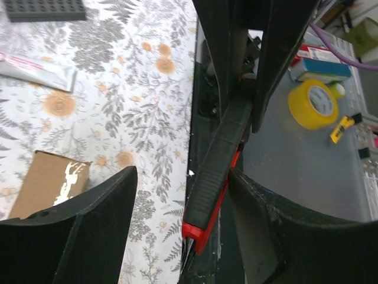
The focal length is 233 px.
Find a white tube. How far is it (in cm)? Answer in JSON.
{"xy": [39, 66], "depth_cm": 37.5}
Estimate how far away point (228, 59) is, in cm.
14.5
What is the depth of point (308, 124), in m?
0.59
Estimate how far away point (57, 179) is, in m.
0.26
